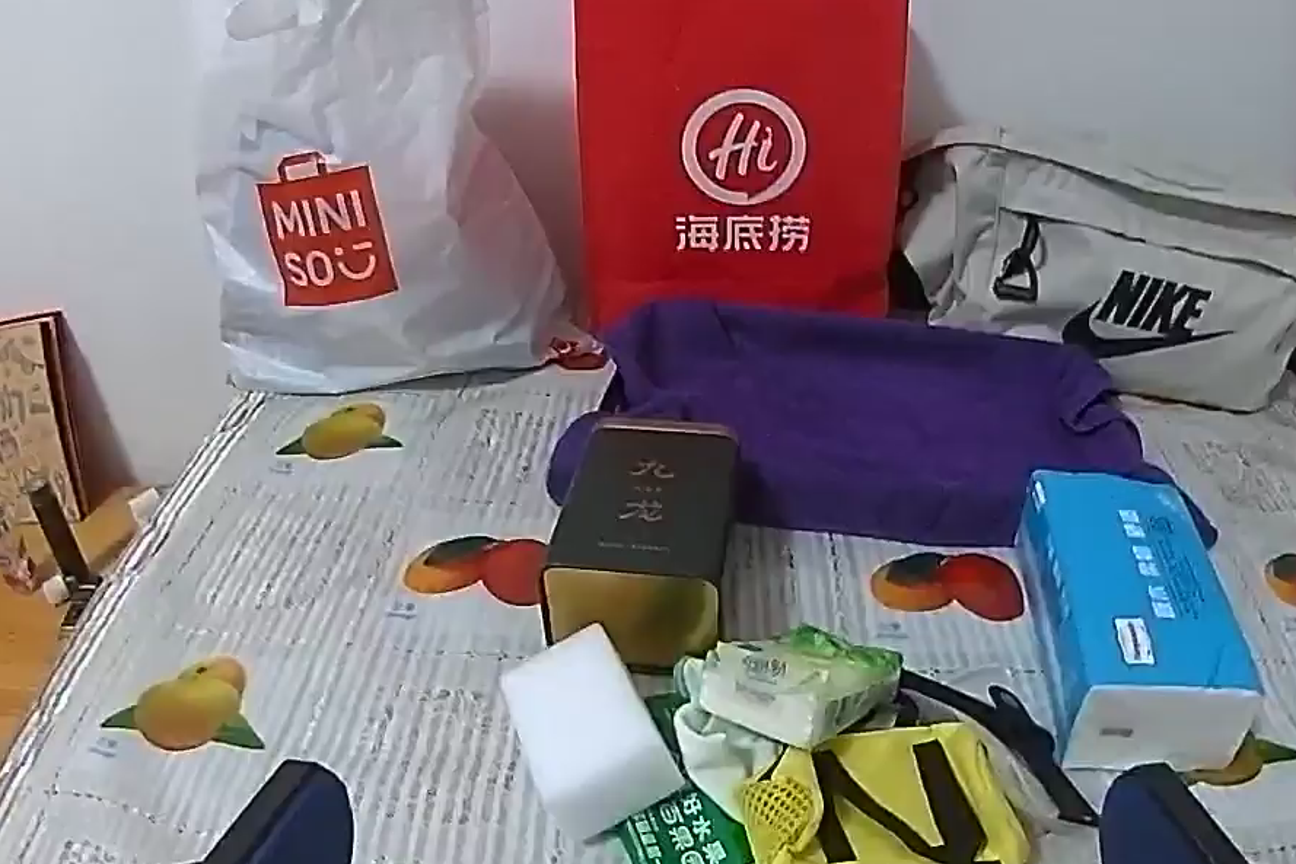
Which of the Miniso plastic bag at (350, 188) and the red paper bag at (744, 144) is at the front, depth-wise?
Miniso plastic bag

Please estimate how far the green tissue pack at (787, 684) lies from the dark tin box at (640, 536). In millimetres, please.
105

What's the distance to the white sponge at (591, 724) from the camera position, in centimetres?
33.3

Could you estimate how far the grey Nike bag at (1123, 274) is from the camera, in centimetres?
59.9

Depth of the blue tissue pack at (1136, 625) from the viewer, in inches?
14.2

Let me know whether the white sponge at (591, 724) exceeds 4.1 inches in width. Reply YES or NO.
NO

